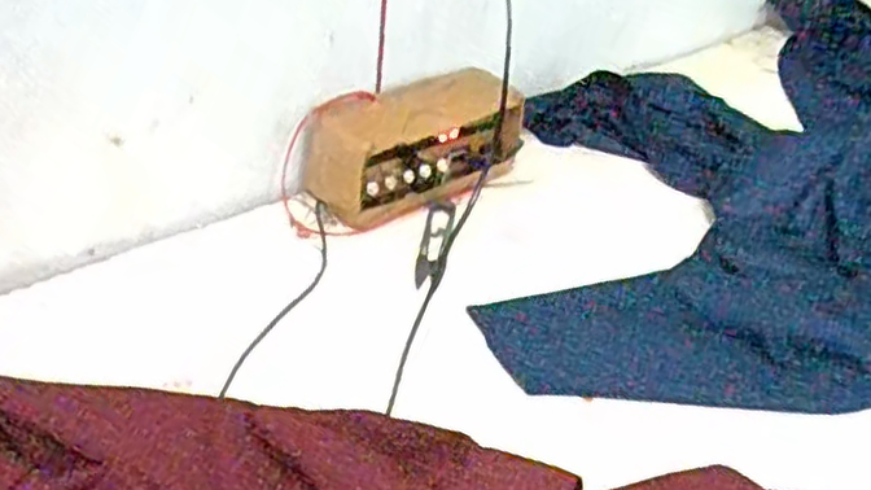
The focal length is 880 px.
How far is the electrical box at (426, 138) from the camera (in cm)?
74.4
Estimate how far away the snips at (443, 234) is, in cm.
69.9
